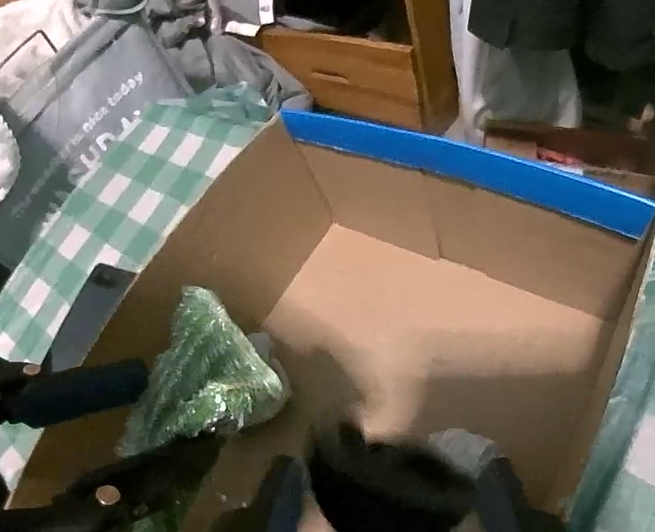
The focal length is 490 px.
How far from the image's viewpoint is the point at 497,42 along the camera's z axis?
46.5cm

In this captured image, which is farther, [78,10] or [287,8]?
[287,8]

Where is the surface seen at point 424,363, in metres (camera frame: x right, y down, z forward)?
(0.059, 0.059, 0.289)

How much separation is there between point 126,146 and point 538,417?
0.49 meters

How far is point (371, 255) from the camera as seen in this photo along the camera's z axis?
346mm

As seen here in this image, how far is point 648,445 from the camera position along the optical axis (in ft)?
0.69

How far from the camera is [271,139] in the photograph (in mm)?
295

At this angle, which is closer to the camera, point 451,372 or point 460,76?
point 451,372

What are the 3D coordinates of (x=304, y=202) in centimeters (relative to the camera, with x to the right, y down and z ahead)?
(-1.6, -4.4, 34.1)

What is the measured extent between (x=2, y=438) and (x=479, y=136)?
75.3cm

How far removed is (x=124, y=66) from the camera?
1.753 ft

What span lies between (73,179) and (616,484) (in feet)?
2.00

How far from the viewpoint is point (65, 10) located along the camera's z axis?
578 mm

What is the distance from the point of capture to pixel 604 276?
230mm

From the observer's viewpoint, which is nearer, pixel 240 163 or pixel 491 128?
pixel 240 163

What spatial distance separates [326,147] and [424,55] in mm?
526

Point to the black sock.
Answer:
[391,510]

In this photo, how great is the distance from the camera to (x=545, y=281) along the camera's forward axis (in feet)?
0.89
